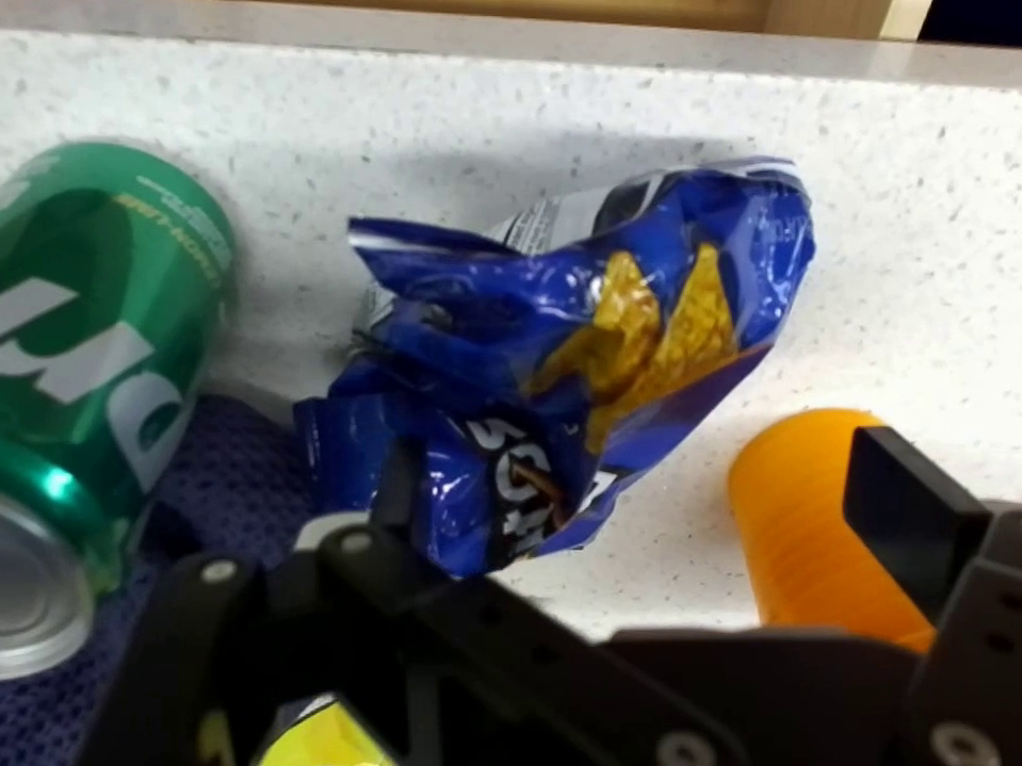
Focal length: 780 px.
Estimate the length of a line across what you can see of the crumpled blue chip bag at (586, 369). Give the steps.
Actual size ≈ 11.7 cm
Edges: (294, 415), (775, 341)
Size in pixels = √((775 - 294)² + (415 - 341)²) = 487 px
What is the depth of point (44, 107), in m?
0.177
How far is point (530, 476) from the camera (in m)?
0.180
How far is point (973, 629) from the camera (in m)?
0.089
